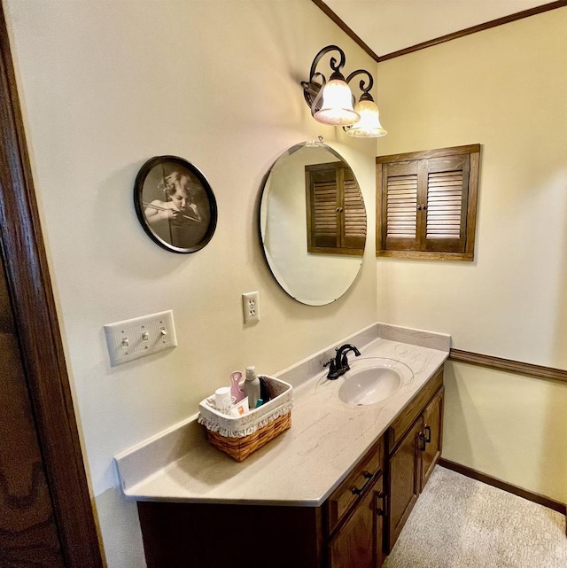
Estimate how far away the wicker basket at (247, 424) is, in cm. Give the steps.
Endpoints: (207, 439), (292, 388)
Physical size ≈ 32.7 cm
Size in the image = √((292 - 207)² + (439 - 388)²) = 99 px
Focal length ≈ 330 px
Depth = focal length · physical size / size in the image = 330 · 32.7 / 99 = 109.0 cm
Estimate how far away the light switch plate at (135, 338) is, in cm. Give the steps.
Endpoints: (106, 346), (175, 330)
Physical size ≈ 20.8 cm
Size in the image = √((175 - 106)² + (346 - 330)²) = 71 px
Depth = focal length · physical size / size in the image = 330 · 20.8 / 71 = 96.7 cm
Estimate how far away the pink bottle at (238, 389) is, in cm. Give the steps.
Endpoints: (236, 371), (237, 402)
Physical size ≈ 11.2 cm
Size in the image = √((237 - 236)² + (402 - 371)²) = 31 px
Depth = focal length · physical size / size in the image = 330 · 11.2 / 31 = 119.2 cm
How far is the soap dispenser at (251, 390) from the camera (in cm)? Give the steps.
Endpoints: (252, 366), (251, 409)
Physical size ≈ 15.7 cm
Size in the image = √((252 - 251)² + (409 - 366)²) = 43 px
Depth = focal length · physical size / size in the image = 330 · 15.7 / 43 = 120.5 cm
